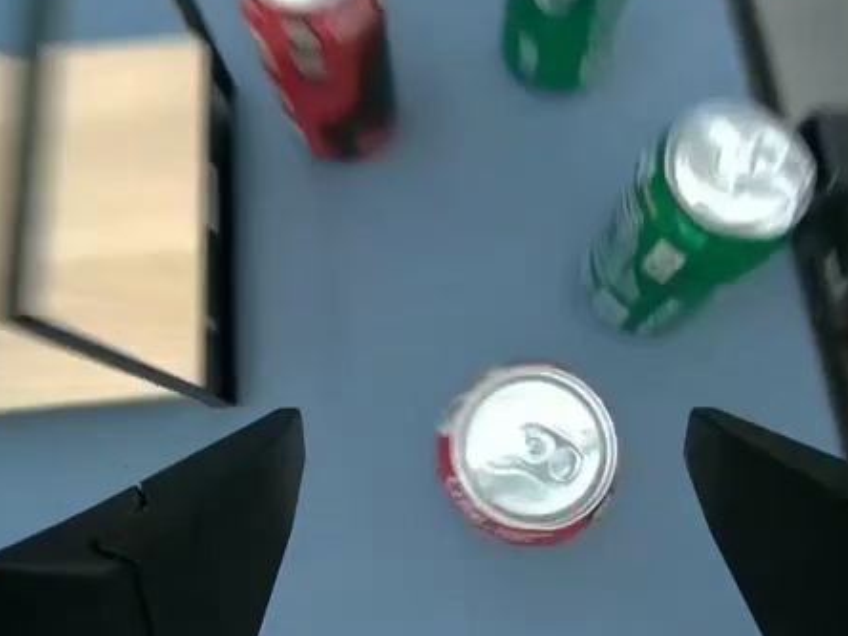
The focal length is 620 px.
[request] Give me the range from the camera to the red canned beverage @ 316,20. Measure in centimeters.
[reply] 25.7 cm
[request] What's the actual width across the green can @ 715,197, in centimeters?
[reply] 6.0 cm
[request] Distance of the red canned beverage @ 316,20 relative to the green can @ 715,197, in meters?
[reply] 0.176 m
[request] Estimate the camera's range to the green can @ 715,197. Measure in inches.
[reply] 8.9 in
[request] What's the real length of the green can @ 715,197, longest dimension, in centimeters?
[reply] 12.3 cm
